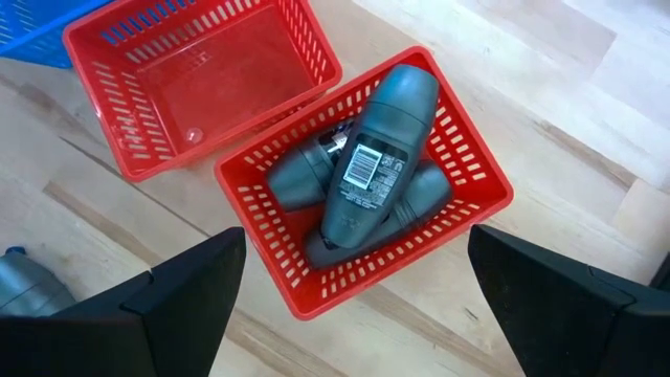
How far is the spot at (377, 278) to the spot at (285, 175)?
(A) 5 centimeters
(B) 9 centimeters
B
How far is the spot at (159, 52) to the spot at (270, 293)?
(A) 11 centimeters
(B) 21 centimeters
B
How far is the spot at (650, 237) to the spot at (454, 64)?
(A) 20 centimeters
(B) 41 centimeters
A
